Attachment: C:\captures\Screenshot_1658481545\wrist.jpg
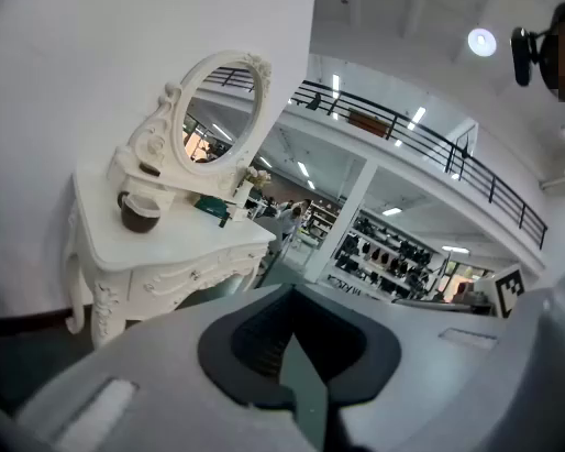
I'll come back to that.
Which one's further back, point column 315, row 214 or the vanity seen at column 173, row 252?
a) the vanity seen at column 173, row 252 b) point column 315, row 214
b

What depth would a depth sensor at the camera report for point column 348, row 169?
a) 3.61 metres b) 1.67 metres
a

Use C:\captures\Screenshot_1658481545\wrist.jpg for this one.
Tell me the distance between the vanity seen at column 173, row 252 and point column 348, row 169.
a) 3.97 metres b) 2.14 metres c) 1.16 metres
a

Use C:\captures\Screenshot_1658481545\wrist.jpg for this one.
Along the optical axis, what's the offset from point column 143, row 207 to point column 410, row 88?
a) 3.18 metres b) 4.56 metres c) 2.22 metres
c

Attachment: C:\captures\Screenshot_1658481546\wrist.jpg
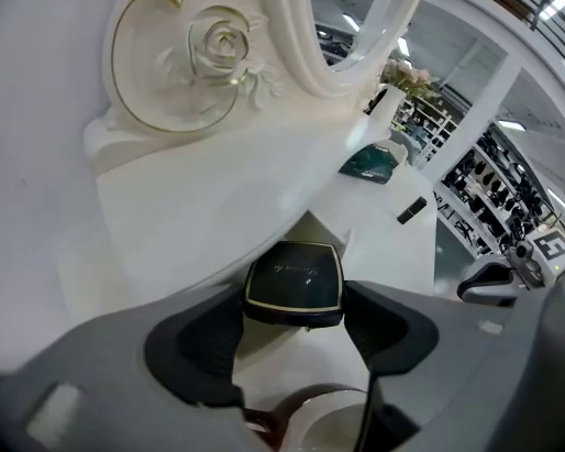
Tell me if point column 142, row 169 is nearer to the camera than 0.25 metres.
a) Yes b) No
a

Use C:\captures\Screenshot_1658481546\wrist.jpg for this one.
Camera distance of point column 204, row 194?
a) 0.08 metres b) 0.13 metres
b

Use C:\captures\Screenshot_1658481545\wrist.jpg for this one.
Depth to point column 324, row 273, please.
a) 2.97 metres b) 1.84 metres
a

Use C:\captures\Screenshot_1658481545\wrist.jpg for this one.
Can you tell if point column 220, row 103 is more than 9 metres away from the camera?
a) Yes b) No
b

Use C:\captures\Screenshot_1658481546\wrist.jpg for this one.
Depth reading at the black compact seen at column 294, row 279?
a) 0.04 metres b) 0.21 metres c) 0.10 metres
c

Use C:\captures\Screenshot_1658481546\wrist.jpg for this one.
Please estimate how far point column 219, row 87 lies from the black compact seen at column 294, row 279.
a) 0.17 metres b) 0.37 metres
a

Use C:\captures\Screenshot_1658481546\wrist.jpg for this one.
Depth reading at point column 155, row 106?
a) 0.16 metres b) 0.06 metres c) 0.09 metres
c

